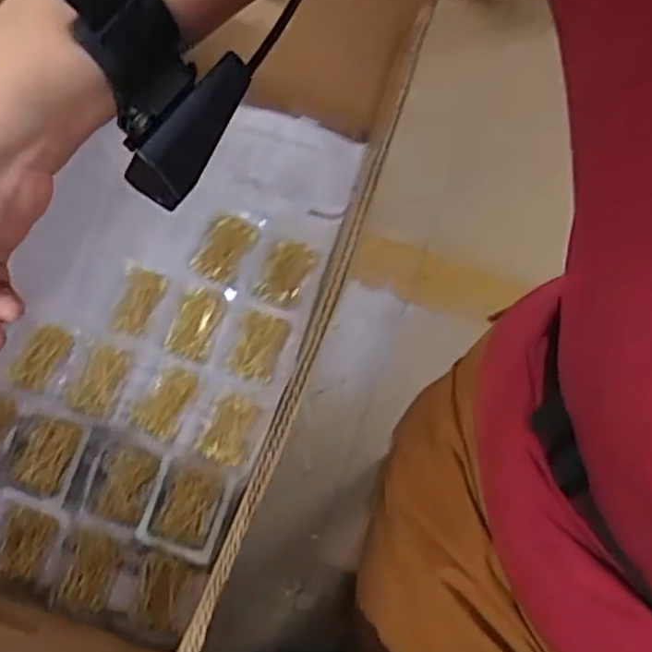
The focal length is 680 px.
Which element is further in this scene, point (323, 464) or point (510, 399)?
point (323, 464)

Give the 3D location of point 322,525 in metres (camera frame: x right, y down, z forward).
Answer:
(-0.004, 0.297, 1.003)

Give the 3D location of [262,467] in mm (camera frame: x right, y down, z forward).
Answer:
(-32, 71, 337)

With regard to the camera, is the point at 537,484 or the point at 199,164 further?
the point at 537,484

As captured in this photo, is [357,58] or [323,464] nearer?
[357,58]

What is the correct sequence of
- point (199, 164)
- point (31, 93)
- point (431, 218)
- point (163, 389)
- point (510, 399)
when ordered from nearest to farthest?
point (31, 93) → point (199, 164) → point (510, 399) → point (163, 389) → point (431, 218)

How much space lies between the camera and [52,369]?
2.180ft

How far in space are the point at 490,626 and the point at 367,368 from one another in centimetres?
71.5

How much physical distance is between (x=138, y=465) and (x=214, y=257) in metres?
0.235

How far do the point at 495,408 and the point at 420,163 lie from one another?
0.781 m

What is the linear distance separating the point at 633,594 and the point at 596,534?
32 mm

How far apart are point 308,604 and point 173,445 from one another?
0.435 meters

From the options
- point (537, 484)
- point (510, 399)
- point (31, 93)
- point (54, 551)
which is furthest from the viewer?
point (54, 551)

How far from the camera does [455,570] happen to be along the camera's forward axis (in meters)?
0.411

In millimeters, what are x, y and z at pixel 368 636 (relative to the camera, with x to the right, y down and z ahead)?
(31, 215, 459)

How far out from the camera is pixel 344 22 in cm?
69.0

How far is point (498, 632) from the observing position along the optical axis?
39.8cm

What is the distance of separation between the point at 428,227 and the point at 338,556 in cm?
57.0

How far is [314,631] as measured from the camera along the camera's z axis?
943mm

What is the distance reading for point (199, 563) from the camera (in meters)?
0.614

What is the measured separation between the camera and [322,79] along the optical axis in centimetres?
74.0

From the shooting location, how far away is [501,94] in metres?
1.150

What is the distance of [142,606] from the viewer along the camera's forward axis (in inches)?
23.60
